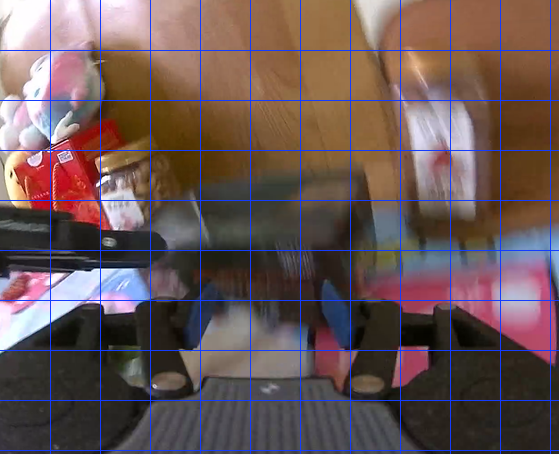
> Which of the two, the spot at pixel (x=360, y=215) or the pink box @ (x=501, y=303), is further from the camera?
the spot at pixel (x=360, y=215)
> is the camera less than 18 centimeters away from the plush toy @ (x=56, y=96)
no
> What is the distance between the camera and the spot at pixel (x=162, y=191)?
42 centimeters
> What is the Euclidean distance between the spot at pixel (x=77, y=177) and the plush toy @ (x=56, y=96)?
13 centimeters
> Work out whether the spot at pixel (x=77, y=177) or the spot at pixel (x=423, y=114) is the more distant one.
the spot at pixel (x=77, y=177)
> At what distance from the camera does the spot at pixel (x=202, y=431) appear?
5 centimeters
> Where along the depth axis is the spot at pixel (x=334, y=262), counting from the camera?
21 centimeters
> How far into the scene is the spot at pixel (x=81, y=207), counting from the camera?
43 centimeters
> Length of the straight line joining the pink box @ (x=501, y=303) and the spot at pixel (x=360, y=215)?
13 centimeters
